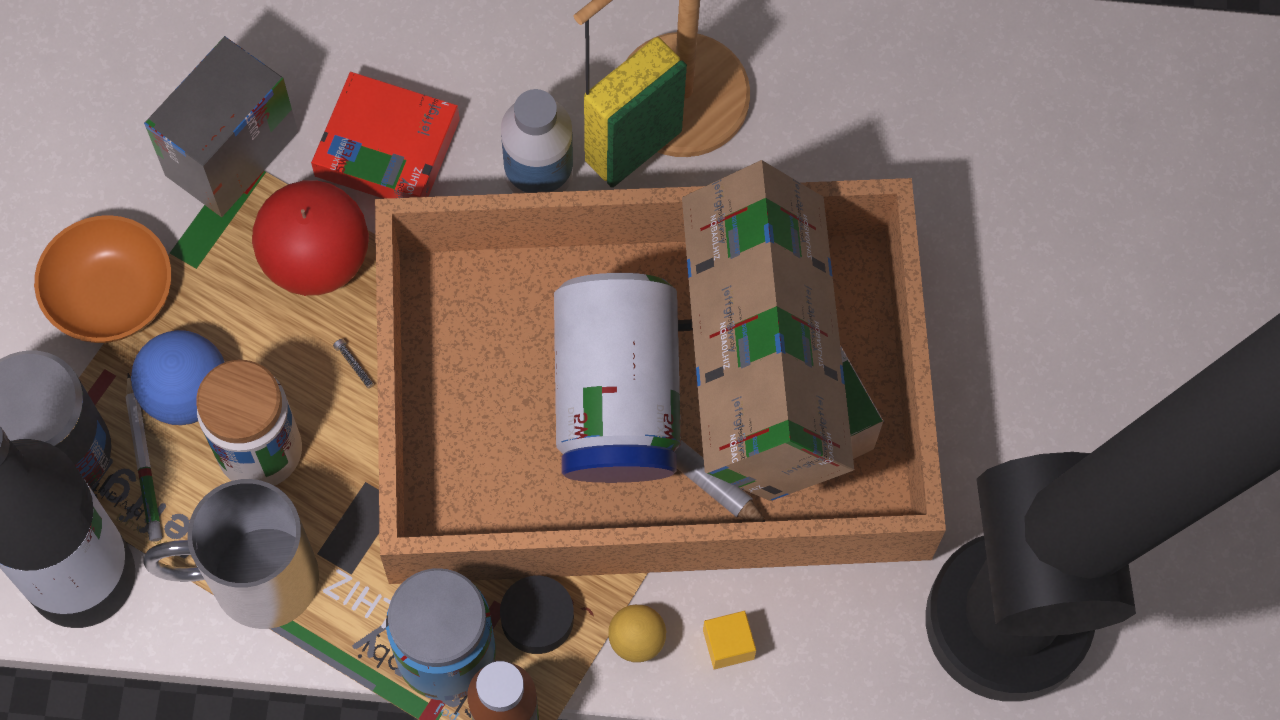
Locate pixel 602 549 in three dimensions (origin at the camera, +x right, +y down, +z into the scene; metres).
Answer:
(-0.025, 0.128, 1.638)

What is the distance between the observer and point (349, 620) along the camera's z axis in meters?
1.685

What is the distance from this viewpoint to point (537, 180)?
1762 millimetres

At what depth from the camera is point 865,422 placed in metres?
1.671

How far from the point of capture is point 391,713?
2.548 metres

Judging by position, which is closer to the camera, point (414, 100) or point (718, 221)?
point (718, 221)

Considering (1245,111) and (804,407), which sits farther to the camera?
(1245,111)

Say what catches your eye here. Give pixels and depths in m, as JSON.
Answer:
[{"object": "jar", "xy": [248, 422], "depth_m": 1.614}, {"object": "cube", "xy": [729, 640], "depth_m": 1.657}]

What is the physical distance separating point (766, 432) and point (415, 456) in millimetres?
288

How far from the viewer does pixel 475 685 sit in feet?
5.188

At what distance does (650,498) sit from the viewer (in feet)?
5.630

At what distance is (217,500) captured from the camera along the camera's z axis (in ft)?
5.295

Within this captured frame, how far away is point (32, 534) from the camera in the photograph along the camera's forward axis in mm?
1495

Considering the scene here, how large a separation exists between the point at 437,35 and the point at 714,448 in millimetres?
444

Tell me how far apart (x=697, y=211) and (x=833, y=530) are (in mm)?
237

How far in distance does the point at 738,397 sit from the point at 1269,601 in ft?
1.370

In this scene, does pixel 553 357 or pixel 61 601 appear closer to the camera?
pixel 61 601

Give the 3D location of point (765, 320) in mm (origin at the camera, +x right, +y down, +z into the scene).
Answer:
(83, -26, 1599)
